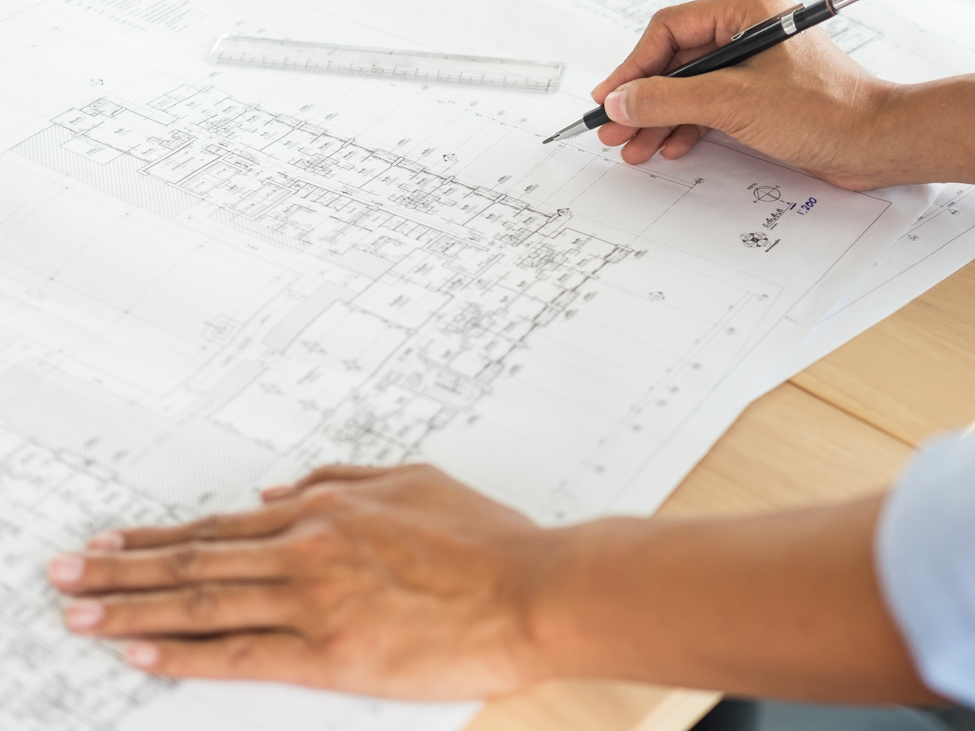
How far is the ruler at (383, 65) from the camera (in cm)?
96.9
